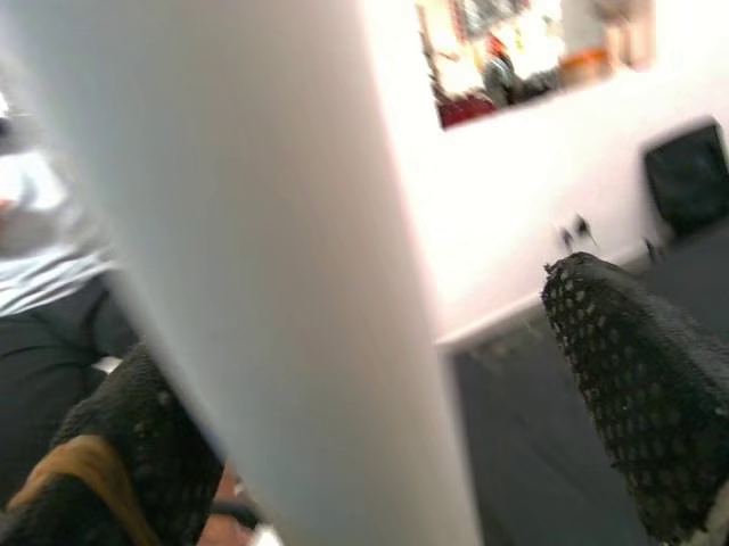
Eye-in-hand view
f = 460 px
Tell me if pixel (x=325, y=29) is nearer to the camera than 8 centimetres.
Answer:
Yes
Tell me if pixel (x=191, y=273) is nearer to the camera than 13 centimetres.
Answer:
Yes
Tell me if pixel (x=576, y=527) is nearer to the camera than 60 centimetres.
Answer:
Yes
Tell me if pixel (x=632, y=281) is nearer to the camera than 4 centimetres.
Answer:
No
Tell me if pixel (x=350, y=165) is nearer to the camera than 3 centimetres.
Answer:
No
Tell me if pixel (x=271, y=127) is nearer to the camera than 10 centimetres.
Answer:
Yes
